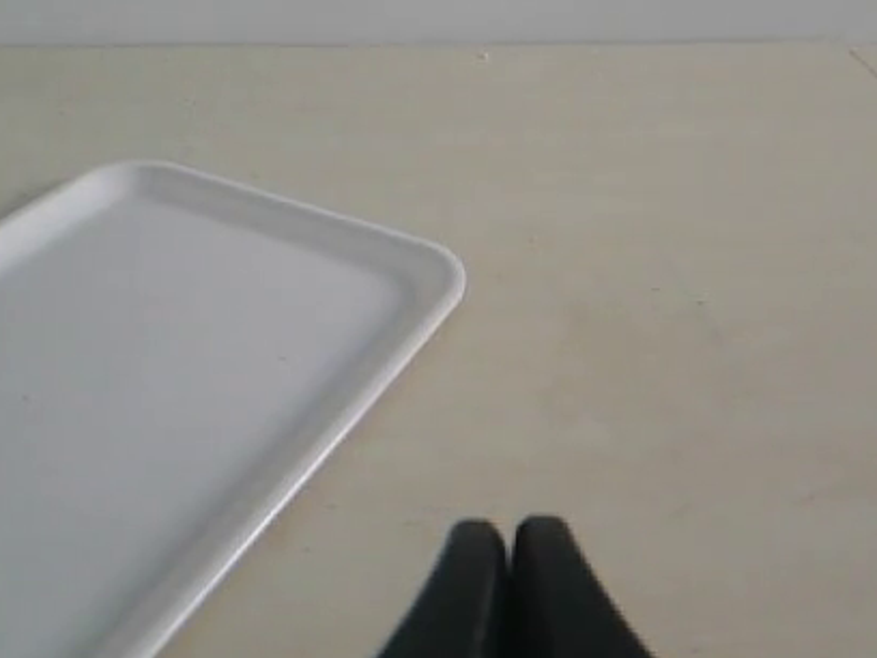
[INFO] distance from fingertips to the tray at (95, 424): 284 mm
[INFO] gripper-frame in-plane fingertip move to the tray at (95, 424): left 142 mm, down 91 mm
